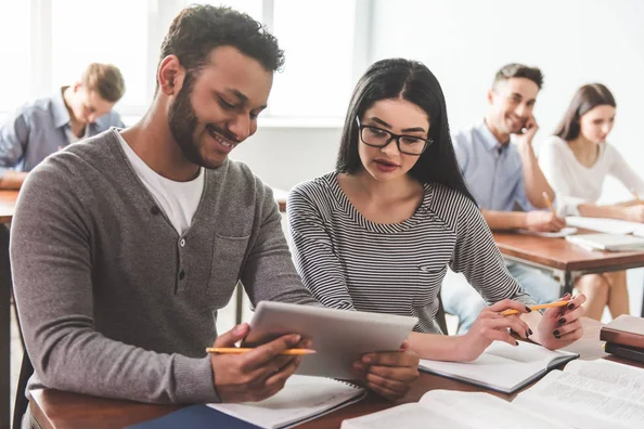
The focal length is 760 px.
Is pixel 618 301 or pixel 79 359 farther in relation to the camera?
pixel 618 301

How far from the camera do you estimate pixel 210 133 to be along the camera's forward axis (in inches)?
53.0

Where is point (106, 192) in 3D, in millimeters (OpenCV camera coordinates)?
(-369, -38, 1303)

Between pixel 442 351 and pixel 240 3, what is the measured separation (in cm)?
402

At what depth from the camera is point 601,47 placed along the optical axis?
3993mm

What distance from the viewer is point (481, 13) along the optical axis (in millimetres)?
4655

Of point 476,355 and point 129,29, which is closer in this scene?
point 476,355

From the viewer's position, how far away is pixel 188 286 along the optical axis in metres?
1.40

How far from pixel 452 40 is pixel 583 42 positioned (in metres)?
1.01

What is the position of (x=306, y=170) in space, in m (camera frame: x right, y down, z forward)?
(-0.10, -0.29, 5.07)

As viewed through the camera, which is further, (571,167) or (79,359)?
(571,167)

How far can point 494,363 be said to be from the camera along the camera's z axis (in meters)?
1.41

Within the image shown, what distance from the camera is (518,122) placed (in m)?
3.20

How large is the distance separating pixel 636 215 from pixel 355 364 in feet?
7.92

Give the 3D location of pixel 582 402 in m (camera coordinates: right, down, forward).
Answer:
(0.42, 0.30, 1.23)

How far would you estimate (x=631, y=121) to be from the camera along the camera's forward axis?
3.90 m

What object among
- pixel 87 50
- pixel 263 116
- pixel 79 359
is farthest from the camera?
pixel 263 116

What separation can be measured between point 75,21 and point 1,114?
0.68m

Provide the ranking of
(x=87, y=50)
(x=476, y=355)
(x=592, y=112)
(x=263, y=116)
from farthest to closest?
(x=263, y=116)
(x=87, y=50)
(x=592, y=112)
(x=476, y=355)

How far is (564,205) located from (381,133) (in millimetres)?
1931

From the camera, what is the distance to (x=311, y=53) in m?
5.45

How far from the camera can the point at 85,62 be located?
14.7ft

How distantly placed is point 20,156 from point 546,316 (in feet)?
9.08
